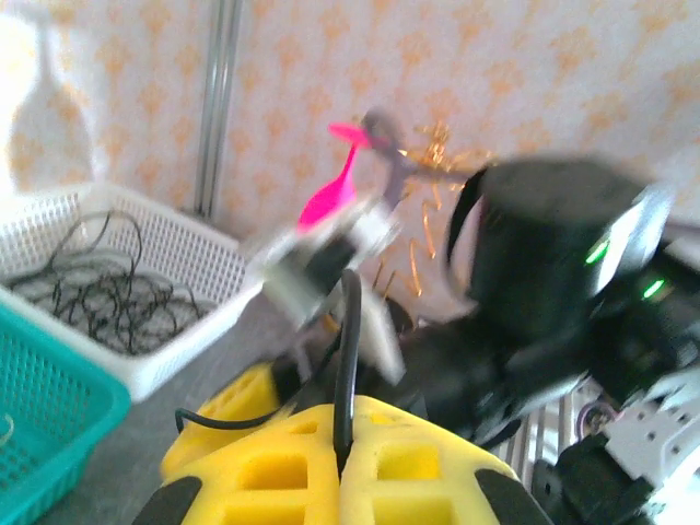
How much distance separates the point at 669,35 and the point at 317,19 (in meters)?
0.49

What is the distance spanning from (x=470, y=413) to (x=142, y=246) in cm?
60.8

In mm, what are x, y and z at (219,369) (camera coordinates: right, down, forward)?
(-161, 136, 551)

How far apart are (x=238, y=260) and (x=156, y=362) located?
0.747 feet

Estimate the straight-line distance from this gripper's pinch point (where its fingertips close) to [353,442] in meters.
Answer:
0.02

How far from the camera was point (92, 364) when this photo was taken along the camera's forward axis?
38.1 centimetres

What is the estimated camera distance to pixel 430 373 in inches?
7.06

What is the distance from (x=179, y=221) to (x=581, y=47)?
0.60m

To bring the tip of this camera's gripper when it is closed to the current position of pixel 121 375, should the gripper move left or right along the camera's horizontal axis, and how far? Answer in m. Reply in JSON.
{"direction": "left", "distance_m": 0.206}

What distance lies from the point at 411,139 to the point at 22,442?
634mm

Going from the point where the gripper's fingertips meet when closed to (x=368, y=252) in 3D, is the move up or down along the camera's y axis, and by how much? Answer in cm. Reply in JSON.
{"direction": "up", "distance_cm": 3.9}

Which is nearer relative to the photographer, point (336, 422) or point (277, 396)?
point (336, 422)

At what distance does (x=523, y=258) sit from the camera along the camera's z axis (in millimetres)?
162

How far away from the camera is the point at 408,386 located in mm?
172

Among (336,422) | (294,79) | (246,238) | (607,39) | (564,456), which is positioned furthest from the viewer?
(246,238)

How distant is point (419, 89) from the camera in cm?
67.1

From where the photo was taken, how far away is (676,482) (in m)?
0.36

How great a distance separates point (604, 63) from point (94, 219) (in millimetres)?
765

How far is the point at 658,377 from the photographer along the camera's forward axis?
0.19m

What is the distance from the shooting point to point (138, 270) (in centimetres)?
65.3

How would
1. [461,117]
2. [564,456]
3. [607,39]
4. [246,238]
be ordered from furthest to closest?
[246,238] > [461,117] > [607,39] > [564,456]

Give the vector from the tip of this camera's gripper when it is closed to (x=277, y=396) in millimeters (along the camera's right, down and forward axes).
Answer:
(-33, 28, 110)

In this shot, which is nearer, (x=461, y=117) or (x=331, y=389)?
(x=331, y=389)

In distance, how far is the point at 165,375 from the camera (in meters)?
0.49

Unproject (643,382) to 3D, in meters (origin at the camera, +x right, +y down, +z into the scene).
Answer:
(0.138, 0.055, 0.196)

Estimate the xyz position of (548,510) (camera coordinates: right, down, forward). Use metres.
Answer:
(0.209, 0.253, 0.436)

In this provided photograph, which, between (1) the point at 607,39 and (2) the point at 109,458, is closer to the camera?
(2) the point at 109,458
